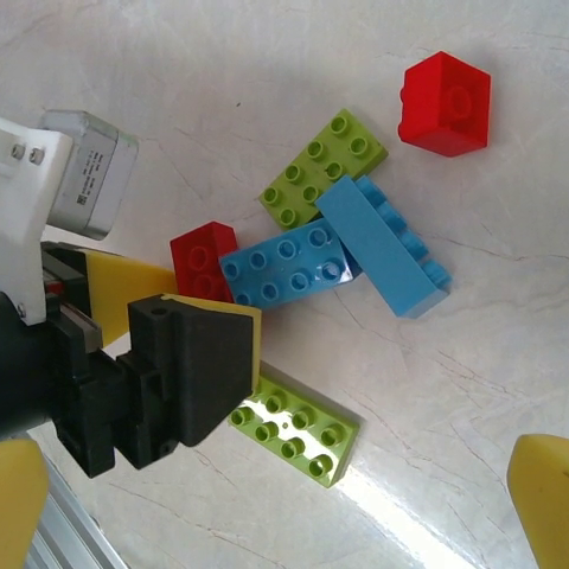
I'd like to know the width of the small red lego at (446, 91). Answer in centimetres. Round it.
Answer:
About 4 centimetres across.
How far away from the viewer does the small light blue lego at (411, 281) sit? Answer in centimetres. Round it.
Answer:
I'd say 18 centimetres.
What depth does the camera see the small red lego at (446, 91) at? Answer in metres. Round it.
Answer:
The camera is 0.18 metres from the small red lego at (446, 91).
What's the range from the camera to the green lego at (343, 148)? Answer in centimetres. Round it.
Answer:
The depth is 23 centimetres.
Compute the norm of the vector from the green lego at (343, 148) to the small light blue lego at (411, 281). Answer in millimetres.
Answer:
Somewhere around 81 millimetres.
